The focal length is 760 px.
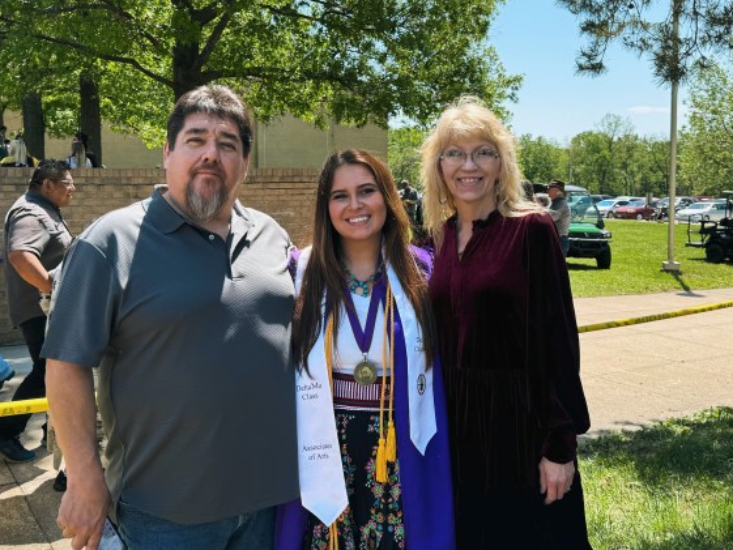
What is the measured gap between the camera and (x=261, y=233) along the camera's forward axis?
8.14 feet

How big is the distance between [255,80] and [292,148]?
76.3ft

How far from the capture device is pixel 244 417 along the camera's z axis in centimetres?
219

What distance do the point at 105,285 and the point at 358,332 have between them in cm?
78

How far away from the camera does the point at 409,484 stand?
2.40 m

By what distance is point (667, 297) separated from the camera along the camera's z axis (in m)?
14.4

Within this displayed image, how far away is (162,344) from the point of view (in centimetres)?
209

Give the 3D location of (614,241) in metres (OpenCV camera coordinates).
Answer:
(9.43, -1.31, 28.96)

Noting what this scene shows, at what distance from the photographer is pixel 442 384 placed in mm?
2539

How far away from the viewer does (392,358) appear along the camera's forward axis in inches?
94.9

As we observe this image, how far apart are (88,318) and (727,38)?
17.5 feet

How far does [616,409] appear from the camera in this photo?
661cm

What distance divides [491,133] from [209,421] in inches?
53.9

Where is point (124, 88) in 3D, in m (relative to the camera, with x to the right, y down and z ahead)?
(-5.59, -4.32, 17.39)

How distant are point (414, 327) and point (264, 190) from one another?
28.7ft

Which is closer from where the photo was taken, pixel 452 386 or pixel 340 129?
pixel 452 386

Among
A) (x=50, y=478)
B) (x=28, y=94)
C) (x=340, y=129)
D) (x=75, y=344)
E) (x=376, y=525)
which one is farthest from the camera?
(x=340, y=129)

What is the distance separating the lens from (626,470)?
4929 millimetres

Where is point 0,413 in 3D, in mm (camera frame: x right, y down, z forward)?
(-1705, 641, 3618)

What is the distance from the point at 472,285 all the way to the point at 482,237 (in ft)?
0.64

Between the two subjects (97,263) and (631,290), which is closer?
(97,263)

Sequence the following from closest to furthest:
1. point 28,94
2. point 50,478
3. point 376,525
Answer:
point 376,525 → point 50,478 → point 28,94

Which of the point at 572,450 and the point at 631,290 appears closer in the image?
the point at 572,450
